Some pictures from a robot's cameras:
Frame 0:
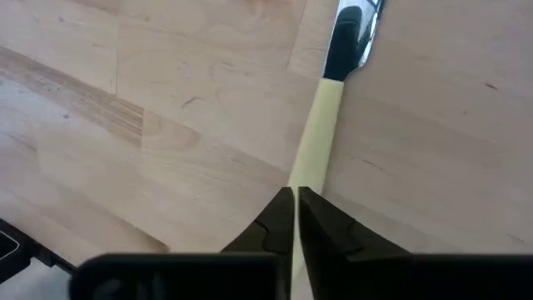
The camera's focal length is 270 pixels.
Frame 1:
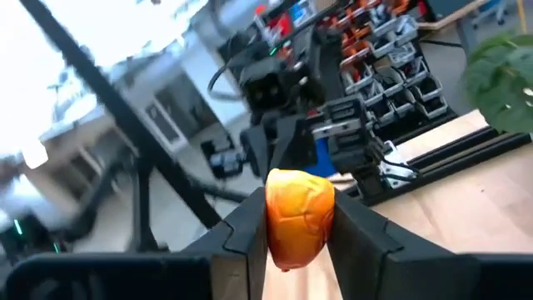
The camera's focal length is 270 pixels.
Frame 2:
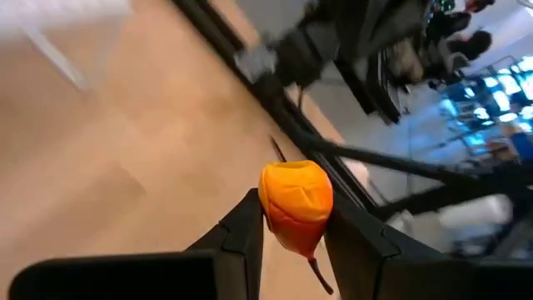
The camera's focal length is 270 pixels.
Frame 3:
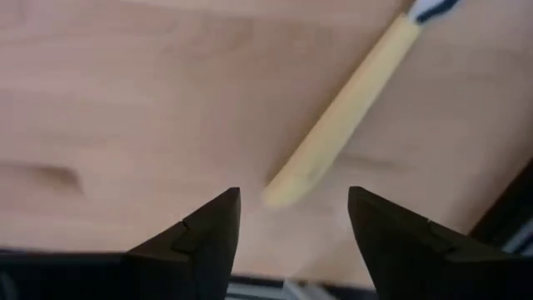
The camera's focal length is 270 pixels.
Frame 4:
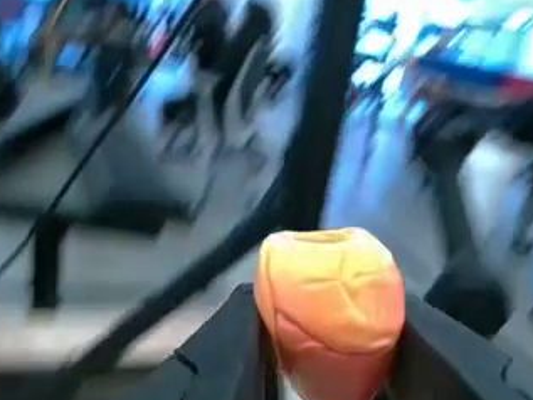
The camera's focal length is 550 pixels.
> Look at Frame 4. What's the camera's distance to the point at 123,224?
86.6 cm
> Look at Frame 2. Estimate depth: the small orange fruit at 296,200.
8.6 cm
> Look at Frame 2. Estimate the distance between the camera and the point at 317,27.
45.2 cm
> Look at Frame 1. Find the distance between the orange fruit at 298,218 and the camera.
8.8 cm
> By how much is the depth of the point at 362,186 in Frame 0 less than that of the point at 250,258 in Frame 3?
8.5 cm
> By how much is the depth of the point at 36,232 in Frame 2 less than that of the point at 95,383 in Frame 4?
29.8 cm
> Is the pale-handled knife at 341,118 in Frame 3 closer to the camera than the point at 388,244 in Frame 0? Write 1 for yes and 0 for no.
0
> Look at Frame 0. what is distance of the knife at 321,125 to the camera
11.8 cm
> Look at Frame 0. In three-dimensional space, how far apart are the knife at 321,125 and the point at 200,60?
6.7 cm
